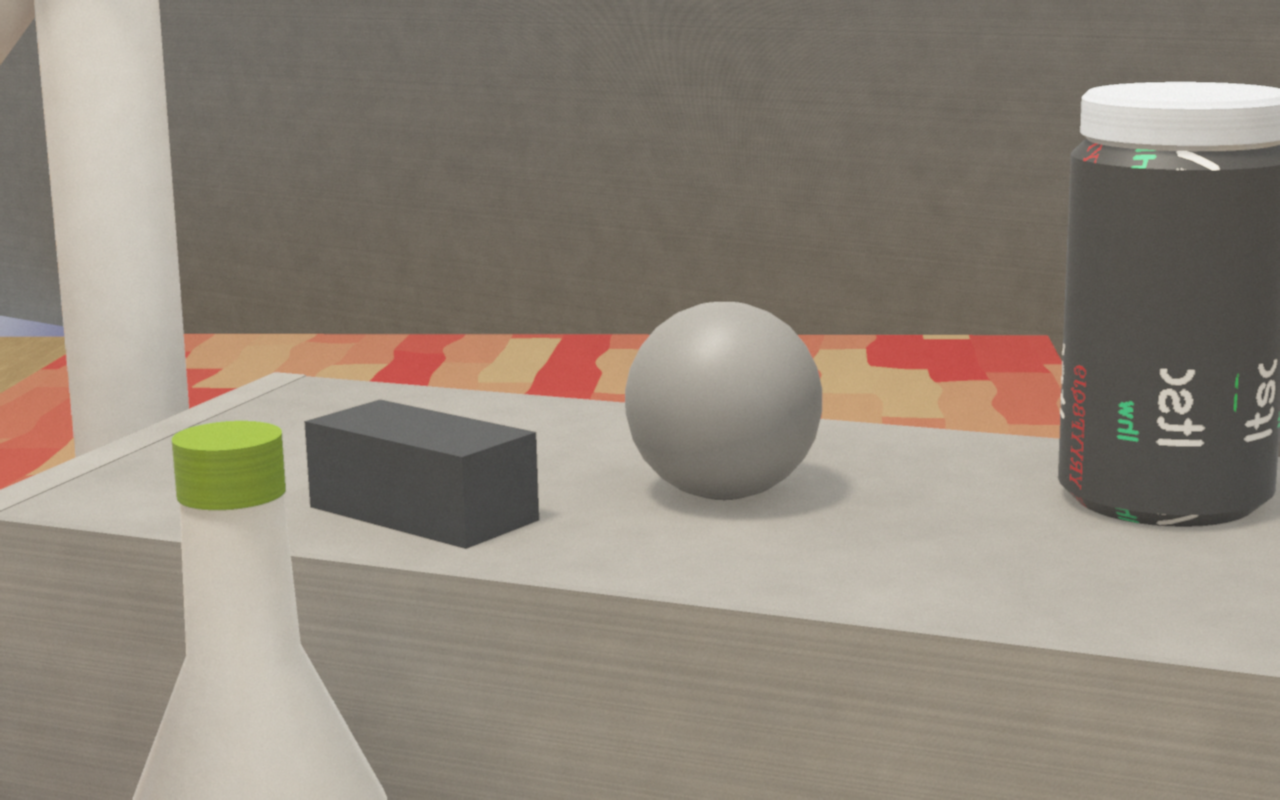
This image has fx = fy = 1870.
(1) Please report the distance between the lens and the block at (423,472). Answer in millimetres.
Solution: 596
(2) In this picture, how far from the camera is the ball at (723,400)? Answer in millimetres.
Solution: 598
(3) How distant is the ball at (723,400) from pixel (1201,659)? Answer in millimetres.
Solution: 174
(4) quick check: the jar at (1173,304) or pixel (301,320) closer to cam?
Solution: jar at (1173,304)
